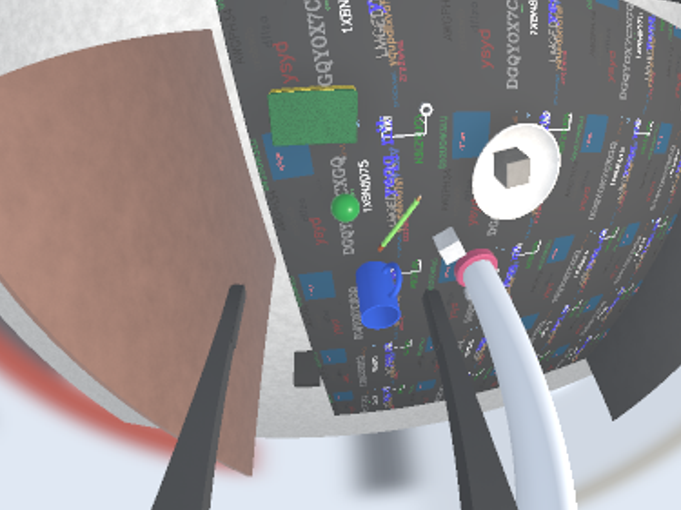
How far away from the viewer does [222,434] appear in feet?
2.57

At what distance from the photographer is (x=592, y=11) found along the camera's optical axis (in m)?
0.27

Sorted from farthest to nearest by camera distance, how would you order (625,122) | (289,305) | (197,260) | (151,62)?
(289,305), (197,260), (151,62), (625,122)

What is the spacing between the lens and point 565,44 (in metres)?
0.31

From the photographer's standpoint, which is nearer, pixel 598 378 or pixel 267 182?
pixel 267 182

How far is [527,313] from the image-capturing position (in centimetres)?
73.1

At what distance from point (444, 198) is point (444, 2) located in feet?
0.98

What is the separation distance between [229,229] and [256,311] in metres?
0.40

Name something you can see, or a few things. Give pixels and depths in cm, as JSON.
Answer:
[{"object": "mug", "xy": [378, 294], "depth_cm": 50.4}, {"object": "bowl", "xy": [540, 171], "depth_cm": 44.1}, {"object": "pen", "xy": [400, 224], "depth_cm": 50.4}, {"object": "cube", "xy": [449, 245], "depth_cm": 50.1}, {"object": "block", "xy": [511, 167], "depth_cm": 40.0}, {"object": "ball", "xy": [344, 207], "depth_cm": 44.0}]

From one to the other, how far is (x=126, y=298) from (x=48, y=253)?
0.20 meters

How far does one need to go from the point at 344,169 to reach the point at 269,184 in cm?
11.2

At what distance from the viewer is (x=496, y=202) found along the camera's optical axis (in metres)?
0.47

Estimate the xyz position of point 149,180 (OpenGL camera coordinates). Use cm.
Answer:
(-42.8, 16.5, -60.2)

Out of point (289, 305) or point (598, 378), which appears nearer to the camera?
point (598, 378)

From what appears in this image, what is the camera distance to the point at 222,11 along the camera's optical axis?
280 mm

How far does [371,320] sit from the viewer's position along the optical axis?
539mm

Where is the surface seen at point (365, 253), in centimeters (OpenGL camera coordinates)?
(4.5, 0.3, -55.1)

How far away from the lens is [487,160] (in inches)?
17.25
